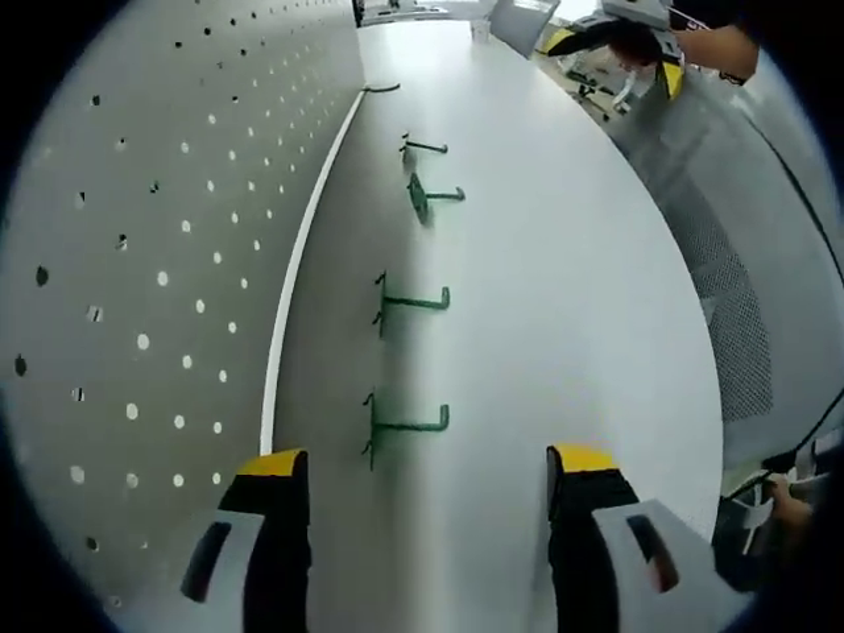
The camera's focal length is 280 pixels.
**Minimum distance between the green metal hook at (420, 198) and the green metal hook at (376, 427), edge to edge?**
~127 mm

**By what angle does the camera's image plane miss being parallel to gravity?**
~66 deg

